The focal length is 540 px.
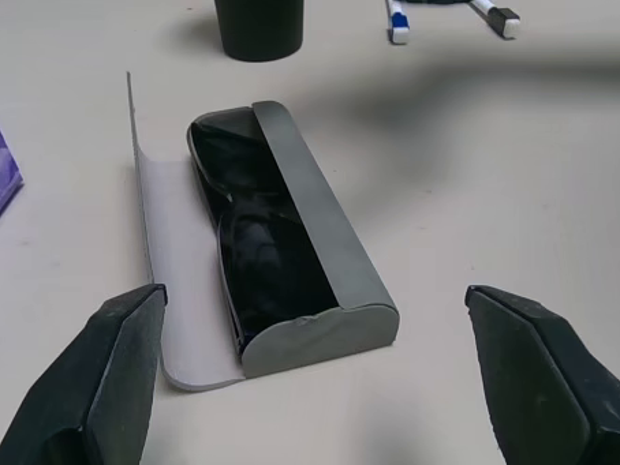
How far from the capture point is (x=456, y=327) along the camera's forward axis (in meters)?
0.20

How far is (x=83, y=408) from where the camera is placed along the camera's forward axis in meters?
0.08

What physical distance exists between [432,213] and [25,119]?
0.873ft

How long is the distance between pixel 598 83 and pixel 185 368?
1.002ft

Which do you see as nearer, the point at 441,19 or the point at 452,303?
the point at 452,303

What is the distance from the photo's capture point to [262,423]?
0.17 metres

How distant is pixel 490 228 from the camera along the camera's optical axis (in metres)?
0.24

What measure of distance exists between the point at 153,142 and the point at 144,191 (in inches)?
2.23

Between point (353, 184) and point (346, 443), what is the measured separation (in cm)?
14.1

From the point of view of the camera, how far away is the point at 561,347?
0.306ft

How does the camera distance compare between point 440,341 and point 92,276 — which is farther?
point 92,276

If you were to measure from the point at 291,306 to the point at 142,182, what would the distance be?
13.2 cm

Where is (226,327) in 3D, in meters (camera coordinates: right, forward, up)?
(-0.032, 0.203, -0.037)

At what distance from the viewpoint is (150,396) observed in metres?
0.11

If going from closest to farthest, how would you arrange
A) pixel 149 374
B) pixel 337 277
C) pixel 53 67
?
1. pixel 149 374
2. pixel 337 277
3. pixel 53 67

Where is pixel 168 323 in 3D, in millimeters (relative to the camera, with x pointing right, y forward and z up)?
(-55, 204, -35)

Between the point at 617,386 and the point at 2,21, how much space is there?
1.870 feet

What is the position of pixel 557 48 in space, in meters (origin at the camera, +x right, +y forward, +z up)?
(0.170, 0.388, 0.126)

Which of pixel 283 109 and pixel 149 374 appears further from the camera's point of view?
pixel 283 109

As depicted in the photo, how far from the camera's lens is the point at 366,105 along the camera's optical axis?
337 mm

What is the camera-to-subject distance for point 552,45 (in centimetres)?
39.1

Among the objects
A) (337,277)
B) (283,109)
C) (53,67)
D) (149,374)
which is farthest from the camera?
(53,67)

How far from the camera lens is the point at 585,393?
0.271ft
